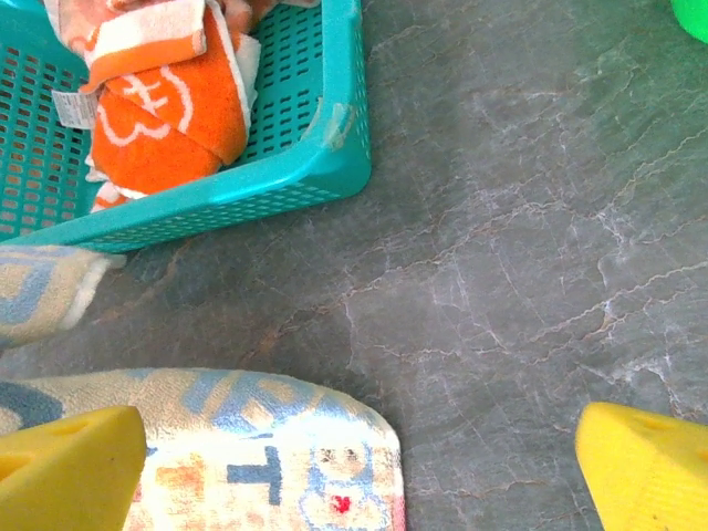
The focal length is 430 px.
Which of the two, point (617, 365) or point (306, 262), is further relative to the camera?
point (306, 262)

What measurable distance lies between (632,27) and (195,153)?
27.1cm

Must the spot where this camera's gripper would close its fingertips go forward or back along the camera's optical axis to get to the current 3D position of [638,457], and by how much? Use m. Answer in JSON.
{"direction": "back", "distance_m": 0.019}

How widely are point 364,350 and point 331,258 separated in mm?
62

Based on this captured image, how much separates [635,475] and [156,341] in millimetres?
324

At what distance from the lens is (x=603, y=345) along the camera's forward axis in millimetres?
200

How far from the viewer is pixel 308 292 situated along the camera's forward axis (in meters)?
0.28

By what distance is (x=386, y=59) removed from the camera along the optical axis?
0.29 meters

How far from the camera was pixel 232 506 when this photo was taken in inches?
10.46

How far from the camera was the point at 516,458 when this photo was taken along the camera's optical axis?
0.677 feet

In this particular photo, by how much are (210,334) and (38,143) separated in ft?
0.79

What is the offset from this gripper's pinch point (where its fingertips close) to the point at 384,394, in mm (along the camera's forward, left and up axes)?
(148, -14, -39)

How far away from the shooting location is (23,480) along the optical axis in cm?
6.3

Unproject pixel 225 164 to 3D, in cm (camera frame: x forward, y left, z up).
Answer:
(30.4, 9.4, 6.9)

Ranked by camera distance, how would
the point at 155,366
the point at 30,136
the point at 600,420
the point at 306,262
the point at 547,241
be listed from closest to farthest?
the point at 600,420
the point at 547,241
the point at 306,262
the point at 155,366
the point at 30,136

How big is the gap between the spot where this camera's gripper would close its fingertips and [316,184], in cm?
14.7

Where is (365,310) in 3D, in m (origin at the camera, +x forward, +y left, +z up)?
(0.257, -0.004, -0.029)

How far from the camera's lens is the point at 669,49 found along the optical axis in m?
0.21

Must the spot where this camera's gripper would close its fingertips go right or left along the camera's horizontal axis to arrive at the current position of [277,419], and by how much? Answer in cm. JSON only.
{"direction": "left", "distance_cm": 3.9}

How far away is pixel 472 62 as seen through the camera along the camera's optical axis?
0.850ft

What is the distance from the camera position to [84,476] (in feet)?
0.25

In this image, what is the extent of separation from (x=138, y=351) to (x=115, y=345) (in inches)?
1.12

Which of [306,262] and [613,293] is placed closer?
[613,293]

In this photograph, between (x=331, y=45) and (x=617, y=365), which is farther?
(x=617, y=365)

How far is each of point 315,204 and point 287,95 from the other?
0.10 metres

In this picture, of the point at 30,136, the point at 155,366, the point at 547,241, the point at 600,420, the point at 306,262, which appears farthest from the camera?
the point at 30,136

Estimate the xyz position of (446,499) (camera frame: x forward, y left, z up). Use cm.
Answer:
(21.6, -4.4, -12.0)
